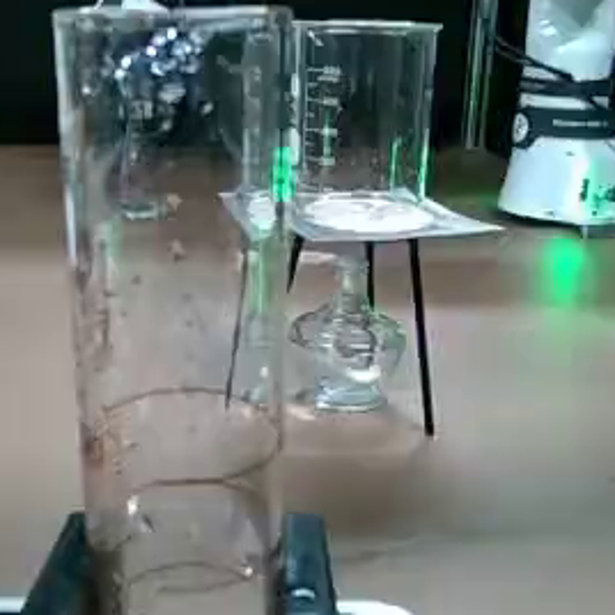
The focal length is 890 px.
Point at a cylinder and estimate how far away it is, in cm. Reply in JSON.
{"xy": [177, 164], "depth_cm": 11.6}
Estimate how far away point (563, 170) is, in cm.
111.2
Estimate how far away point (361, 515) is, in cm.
46.4
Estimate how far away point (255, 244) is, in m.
0.121
